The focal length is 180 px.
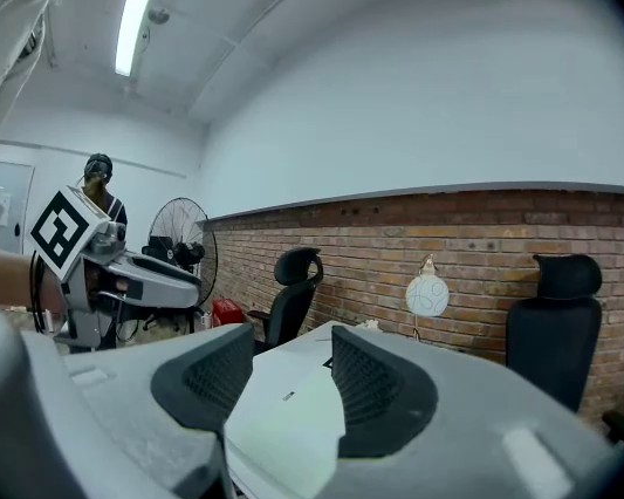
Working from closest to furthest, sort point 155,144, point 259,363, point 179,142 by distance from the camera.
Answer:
point 259,363 → point 155,144 → point 179,142

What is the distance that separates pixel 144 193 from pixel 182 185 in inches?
22.49

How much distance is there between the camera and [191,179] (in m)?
2.259

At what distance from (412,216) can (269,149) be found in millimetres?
1206

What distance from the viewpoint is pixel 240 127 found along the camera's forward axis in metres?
1.780

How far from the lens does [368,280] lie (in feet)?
2.992

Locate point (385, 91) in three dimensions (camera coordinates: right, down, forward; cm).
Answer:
(42.6, -84.4, 73.6)

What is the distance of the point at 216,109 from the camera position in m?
1.977

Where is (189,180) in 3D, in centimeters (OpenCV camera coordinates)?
(-188.1, -105.1, 223.4)

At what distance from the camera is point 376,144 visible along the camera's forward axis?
782mm

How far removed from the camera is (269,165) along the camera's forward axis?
1315 millimetres

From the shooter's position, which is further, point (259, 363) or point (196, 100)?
point (196, 100)

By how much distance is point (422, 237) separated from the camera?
76.5cm

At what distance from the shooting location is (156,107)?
5.144 feet

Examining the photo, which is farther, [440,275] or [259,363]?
[440,275]

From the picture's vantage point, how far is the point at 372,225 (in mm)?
920

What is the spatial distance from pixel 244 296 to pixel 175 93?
2945mm

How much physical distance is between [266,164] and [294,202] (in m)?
0.538

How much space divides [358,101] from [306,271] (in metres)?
1.011

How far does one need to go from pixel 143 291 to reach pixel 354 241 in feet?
3.101

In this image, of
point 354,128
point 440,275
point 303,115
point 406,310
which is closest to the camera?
point 440,275

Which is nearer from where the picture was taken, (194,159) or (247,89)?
(247,89)

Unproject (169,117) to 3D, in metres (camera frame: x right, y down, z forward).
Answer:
(-2.131, -2.003, 1.769)
